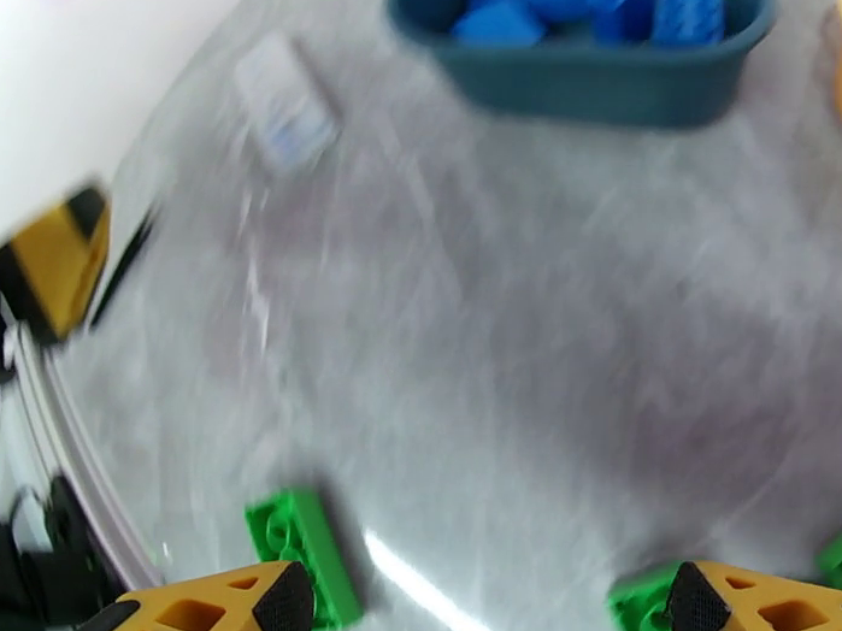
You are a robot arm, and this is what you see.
Operator: Which of the blue brick at 689,6 or the small green lego at 287,525 would a right-to-left scan of the image pass over second?
Robot: The small green lego.
Operator: Suppose you tipped the photo onto its side so its top edge faced right. Which of the blue brick at 689,6 or the small green lego at 287,525 would sit nearer the right edge?
Robot: The blue brick.
Operator: Is it true that the blue brick at 689,6 is anywhere but the left half of the image?
Robot: Yes.
Operator: To slide the small green lego at 287,525 toward the centre of the photo, which side of it should you push on, left or right?
Robot: Left.
